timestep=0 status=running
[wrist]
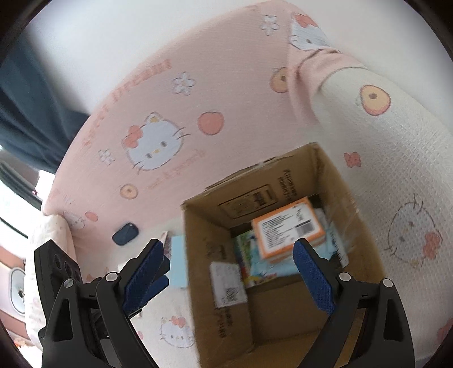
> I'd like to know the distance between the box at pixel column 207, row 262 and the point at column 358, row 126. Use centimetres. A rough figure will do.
34 centimeters
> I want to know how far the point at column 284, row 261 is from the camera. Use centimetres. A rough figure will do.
28 centimeters
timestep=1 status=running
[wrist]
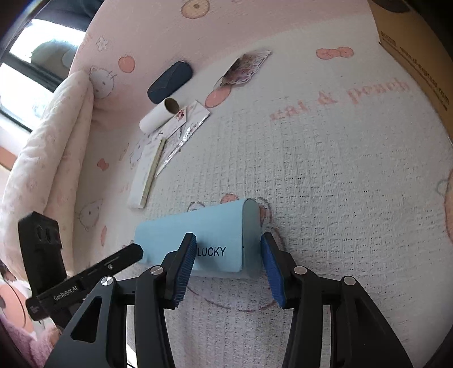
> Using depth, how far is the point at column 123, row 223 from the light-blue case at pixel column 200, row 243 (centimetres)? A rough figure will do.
26 centimeters
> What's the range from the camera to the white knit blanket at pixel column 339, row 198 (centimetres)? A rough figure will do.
10 centimeters
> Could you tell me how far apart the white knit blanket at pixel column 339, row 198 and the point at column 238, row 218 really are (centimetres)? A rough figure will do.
7 centimeters
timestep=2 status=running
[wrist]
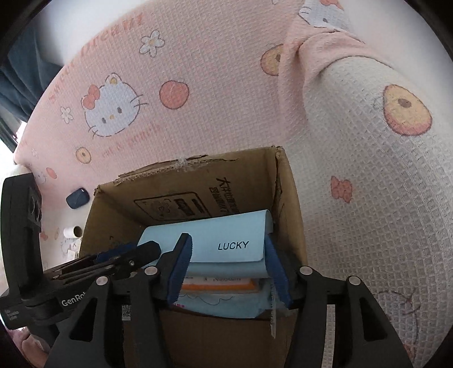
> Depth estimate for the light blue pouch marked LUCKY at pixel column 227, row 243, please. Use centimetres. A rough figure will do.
14 centimeters
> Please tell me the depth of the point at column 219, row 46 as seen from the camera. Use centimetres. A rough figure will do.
24 centimeters
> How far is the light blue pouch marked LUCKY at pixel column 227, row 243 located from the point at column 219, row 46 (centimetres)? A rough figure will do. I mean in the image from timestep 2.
33 centimeters
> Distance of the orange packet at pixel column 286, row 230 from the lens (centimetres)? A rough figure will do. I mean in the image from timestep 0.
27 centimeters
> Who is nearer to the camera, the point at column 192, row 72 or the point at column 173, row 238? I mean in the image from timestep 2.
the point at column 173, row 238
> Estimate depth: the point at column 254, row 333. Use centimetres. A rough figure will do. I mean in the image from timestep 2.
20 centimeters
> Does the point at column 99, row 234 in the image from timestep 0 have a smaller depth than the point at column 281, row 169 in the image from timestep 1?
no
